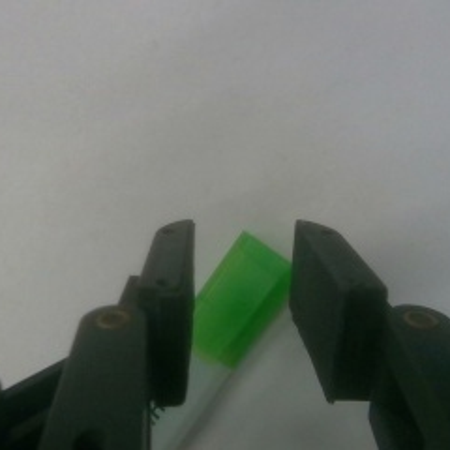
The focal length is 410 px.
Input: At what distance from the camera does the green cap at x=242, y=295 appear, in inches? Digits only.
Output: 5.6
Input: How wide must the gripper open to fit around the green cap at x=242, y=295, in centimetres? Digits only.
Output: 2.6
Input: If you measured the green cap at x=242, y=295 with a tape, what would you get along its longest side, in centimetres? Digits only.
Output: 4.4
